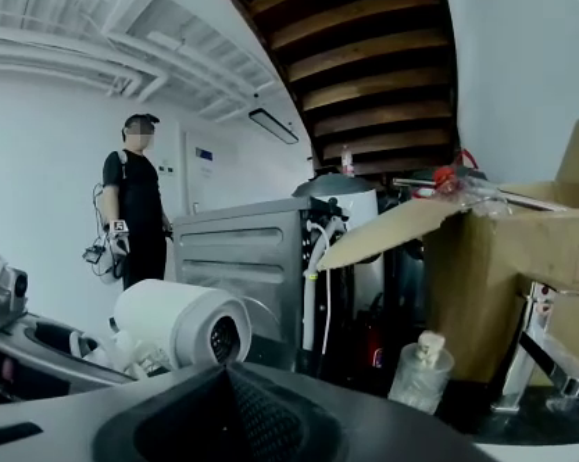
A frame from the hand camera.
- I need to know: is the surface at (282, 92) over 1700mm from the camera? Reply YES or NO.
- YES
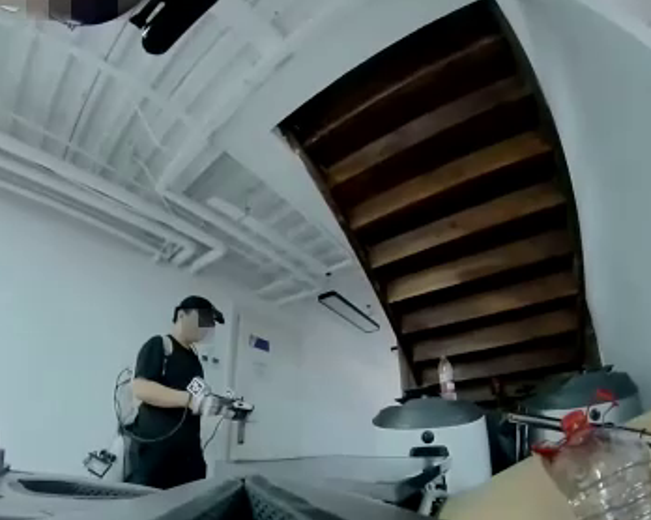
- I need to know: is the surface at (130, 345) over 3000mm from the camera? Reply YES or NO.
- NO
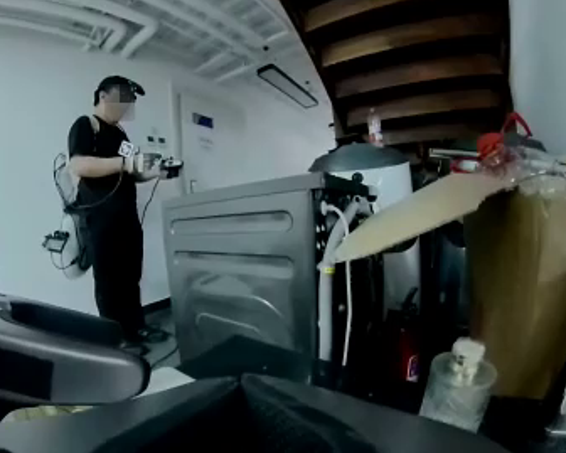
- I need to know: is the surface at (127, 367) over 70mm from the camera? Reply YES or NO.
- YES
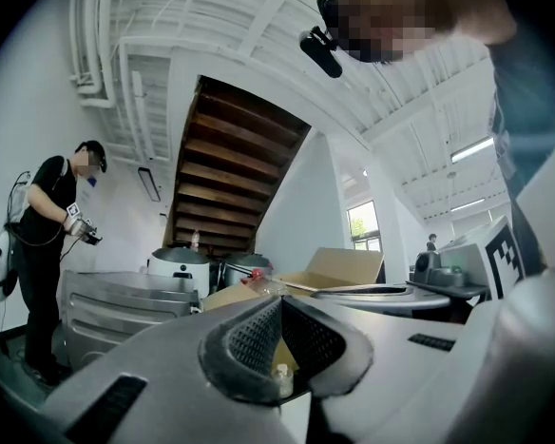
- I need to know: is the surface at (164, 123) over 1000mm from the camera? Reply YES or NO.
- YES
